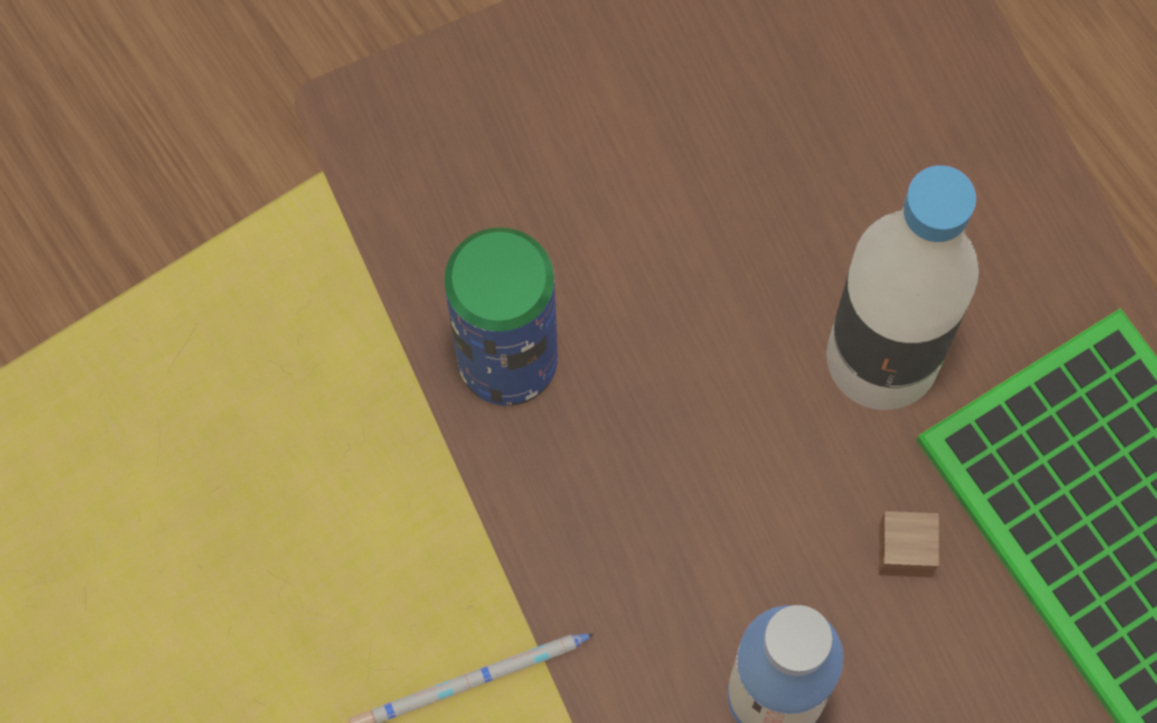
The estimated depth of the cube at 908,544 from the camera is 1.26 metres.
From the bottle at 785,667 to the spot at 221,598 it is 0.32 metres.
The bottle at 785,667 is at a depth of 1.11 metres.
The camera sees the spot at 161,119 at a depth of 2.01 metres.
